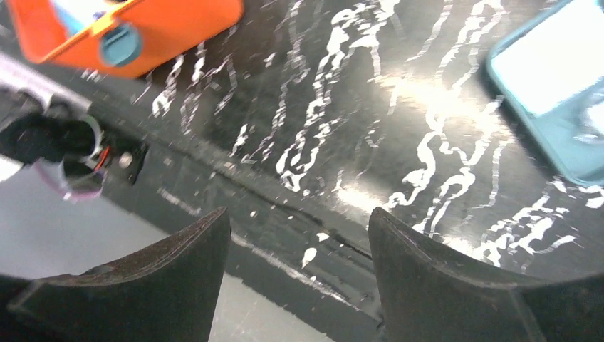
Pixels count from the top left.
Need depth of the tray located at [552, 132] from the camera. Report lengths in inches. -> 11.8 in
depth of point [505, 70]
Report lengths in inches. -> 11.6 in
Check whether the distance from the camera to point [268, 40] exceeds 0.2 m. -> yep
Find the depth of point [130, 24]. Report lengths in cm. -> 31.0 cm
